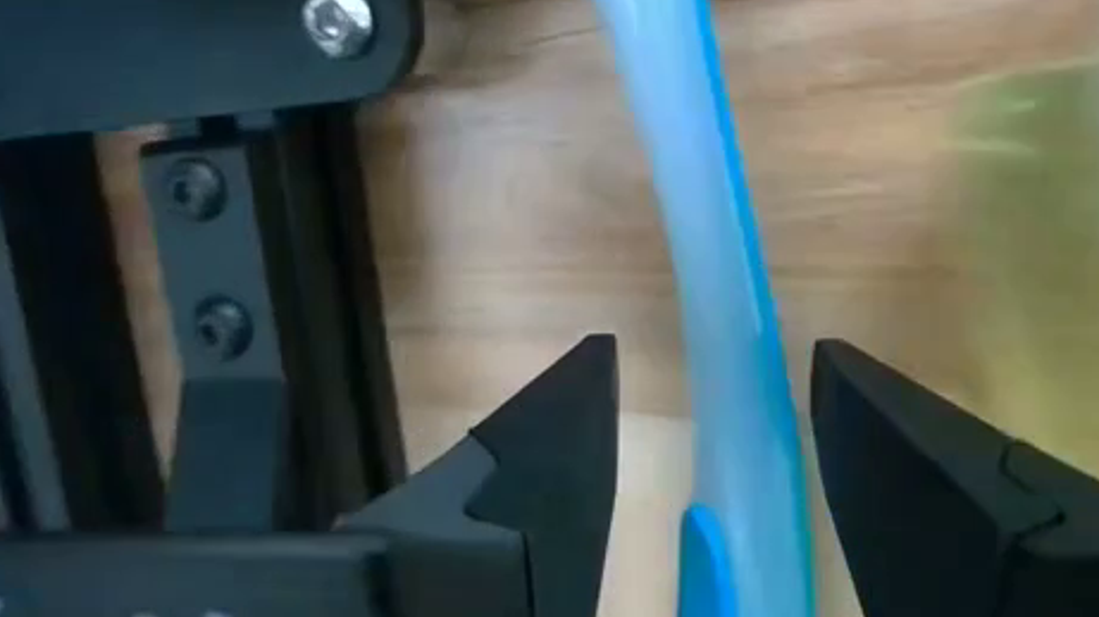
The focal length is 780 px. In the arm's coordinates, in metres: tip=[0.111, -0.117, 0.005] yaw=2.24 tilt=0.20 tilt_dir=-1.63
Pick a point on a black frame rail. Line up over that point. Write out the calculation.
Black frame rail: at (249, 356)
Going straight down, the gripper lands at: (729, 377)
Gap right in the image ≈ -0.070 m
Gap up in the image ≈ 0.002 m
Image right, in the arm's axes = (cos(yaw), sin(yaw)) = (cos(2.24), sin(2.24)) = (-0.620, 0.784)
Image up, in the arm's axes = (-sin(yaw), cos(yaw)) = (-0.784, -0.620)
Move = gap right × image right + gap up × image up = -0.070 × (-0.620, 0.784) + 0.002 × (-0.784, -0.620) = (0.042, -0.056) m
Goal = tip + move = (0.111, -0.117) + (0.042, -0.056) = (0.153, -0.173) m
Distance to move = √(0.042² + (-0.056)²) = 0.070 m
Lined up before the move (within 0.02 m)? 0.070 ≥ 0.02, so no
